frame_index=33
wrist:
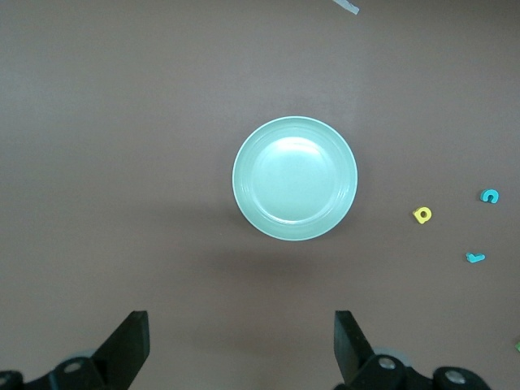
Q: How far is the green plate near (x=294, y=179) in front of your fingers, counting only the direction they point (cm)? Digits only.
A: 36
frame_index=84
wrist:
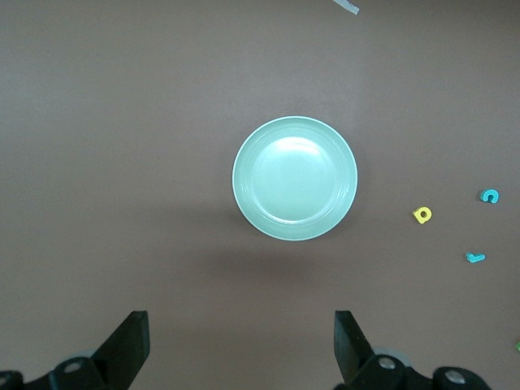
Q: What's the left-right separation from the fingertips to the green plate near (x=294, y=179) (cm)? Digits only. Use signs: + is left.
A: -6
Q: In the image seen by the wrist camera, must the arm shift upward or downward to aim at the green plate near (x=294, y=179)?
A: up
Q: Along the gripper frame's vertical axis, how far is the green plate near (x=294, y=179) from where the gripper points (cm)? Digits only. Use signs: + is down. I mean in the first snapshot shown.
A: -6
